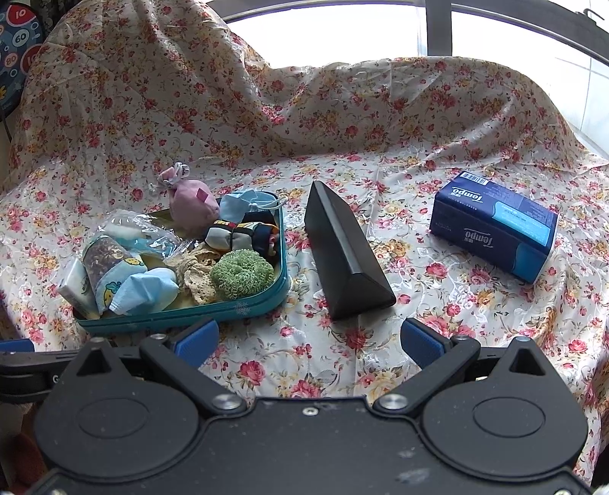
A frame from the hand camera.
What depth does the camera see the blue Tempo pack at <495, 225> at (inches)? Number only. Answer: 10.2
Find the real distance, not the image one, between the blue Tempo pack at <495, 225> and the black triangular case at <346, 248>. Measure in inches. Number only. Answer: 6.6
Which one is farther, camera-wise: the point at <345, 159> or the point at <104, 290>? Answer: point at <345, 159>
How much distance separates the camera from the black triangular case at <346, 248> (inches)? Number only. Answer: 9.7
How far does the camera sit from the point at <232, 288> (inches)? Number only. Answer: 9.8
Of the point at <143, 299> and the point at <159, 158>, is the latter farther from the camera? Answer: yes
